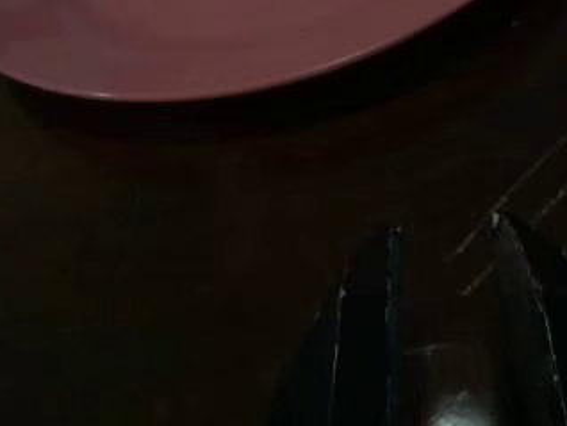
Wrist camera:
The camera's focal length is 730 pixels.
From this vantage point, how far off is the spot at pixel <38, 50> (millimeters)? Answer in a sentence.
That's 182 mm.
how far away is the spot at pixel <321, 168> from the camera in this shot
Report lengths in millimeters. Tell me briefly.
155 mm, roughly.
Could you estimate how far the spot at pixel <90, 175> is from the camera (millimeters)? Answer in a sentence.
It's 175 mm away.
Roughly how much farther back than the spot at pixel <355, 344> is the spot at pixel <9, 255> (millimeters)? Tell me briefly.
Close to 86 mm.
Checking: how far is the spot at pixel <316, 246> from the spot at pixel <9, 255> (millimeters)? Answer in a sentence.
They're about 68 mm apart.
Estimate depth: the spot at pixel <316, 246>. Report lengths in millimeters. Answer in a sentence.
The depth is 144 mm.
how far is the spot at pixel <321, 168> from the spot at pixel <90, 175> in real life
Report lengths in millimeters. Tell me briefly.
Approximately 56 mm.
I'd like the distance from the camera to the spot at pixel <355, 8>. Report lengths in millimeters. Tell me briefly.
Around 169 mm.
